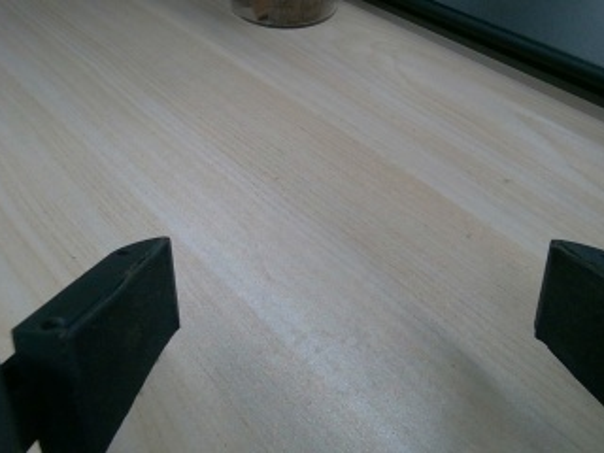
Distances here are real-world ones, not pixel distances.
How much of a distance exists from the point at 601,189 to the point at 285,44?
16.0cm

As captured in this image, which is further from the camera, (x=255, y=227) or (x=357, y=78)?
(x=357, y=78)

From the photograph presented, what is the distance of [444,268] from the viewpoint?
13.1cm

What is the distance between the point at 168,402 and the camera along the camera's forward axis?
105mm

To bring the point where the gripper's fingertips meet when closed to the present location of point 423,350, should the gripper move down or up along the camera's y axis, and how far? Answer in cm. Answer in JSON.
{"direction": "down", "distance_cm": 2.8}

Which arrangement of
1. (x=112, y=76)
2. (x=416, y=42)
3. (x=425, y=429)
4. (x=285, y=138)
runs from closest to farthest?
(x=425, y=429) → (x=285, y=138) → (x=112, y=76) → (x=416, y=42)

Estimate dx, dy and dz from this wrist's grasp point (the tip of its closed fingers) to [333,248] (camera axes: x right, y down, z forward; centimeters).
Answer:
(-0.3, 0.1, 2.3)

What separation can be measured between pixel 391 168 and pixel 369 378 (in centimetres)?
8.2

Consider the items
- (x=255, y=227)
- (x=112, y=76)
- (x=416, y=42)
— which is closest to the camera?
(x=255, y=227)

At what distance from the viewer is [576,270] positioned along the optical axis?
3.06 inches

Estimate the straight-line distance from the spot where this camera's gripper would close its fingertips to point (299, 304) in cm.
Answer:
2.4

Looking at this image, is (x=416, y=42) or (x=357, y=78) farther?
(x=416, y=42)

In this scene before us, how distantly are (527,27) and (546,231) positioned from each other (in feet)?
0.451

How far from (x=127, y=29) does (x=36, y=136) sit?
3.43 inches

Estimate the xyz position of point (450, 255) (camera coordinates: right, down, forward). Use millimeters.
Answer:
(49, 10, 134)

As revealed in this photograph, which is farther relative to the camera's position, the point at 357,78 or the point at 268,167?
the point at 357,78

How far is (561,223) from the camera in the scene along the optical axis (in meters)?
0.144

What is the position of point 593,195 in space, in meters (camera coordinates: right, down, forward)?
(0.112, -0.012, 0.153)

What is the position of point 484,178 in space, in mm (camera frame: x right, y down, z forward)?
(71, -19, 157)

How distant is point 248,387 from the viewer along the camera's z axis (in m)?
0.108

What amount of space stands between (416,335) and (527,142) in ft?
0.349

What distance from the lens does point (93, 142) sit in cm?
16.4

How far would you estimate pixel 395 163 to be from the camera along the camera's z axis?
0.161m

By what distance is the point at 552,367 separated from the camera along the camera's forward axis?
0.368 feet

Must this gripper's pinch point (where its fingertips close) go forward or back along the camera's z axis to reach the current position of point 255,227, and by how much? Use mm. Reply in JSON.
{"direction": "forward", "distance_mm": 28}

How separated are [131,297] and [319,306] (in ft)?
0.205

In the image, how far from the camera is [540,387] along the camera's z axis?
109 mm
